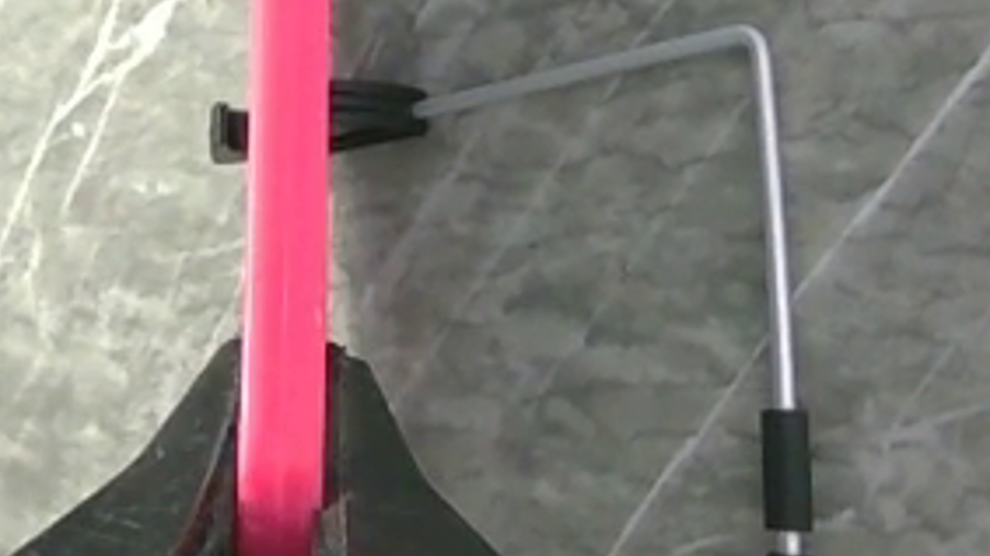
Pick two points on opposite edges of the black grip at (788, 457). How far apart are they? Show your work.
True size ≈ 2.6 cm
Edges: (788, 410), (788, 529)
Size in the image = 529 - 410 = 119 px
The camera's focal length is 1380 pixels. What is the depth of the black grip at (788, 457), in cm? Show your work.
Distance from the camera = focal length × true size / size in the image = 1380 × 2.6 / 119 = 30.2 cm
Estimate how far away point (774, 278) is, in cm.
31.1
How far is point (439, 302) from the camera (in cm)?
38.2
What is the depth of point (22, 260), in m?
0.54
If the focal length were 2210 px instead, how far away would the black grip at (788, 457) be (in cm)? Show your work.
Distance from the camera = focal length × true size / size in the image = 2210 × 2.6 / 119 = 48.3 cm
